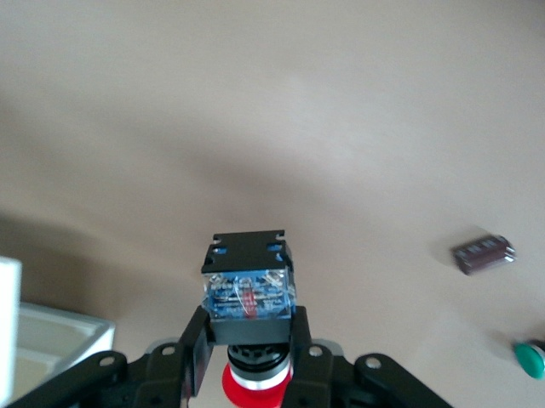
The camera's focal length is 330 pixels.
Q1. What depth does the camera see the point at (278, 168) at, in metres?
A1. 0.376

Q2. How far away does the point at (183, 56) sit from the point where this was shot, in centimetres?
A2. 35.9

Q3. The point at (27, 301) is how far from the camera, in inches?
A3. 16.8

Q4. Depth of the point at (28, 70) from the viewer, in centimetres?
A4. 37.1

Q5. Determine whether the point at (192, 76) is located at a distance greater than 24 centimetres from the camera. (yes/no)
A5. Yes.

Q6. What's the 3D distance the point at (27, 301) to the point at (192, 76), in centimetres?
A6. 36.1

